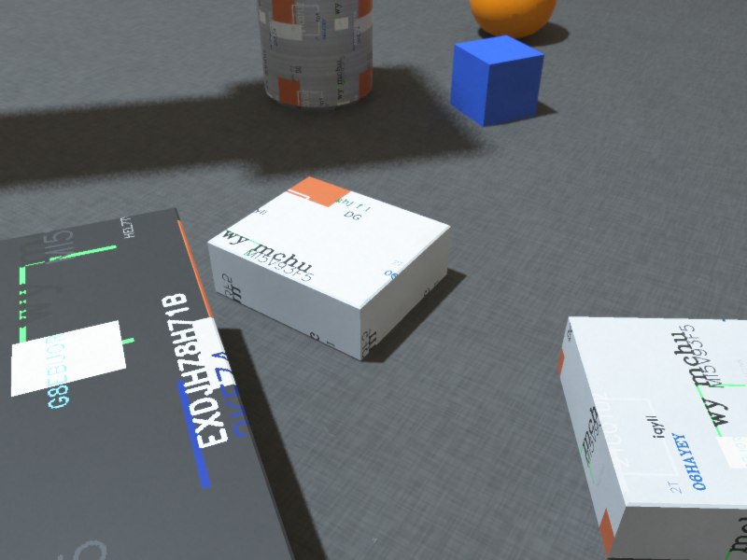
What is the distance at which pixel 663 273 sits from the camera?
0.344 metres

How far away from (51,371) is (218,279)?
0.128 m

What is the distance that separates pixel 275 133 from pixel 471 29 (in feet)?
0.884

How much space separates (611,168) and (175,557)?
359 millimetres

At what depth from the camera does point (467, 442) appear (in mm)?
259

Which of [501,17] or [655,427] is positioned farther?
[501,17]

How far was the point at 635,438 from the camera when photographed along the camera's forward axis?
0.736 ft

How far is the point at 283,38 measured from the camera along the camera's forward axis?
46.4 cm

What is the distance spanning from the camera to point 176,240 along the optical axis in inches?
9.99

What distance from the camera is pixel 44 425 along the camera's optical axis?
184mm

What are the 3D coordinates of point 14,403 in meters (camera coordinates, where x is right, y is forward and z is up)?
(-0.098, 0.190, -0.034)

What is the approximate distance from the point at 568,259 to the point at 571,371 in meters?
0.099

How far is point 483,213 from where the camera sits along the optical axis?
0.388 meters

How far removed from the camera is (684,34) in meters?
0.634

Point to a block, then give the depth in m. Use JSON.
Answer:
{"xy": [496, 79], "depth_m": 0.459}

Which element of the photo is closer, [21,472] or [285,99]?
[21,472]

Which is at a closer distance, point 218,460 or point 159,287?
point 218,460

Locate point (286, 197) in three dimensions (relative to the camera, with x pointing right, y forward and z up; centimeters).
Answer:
(-4.3, 34.3, 4.1)
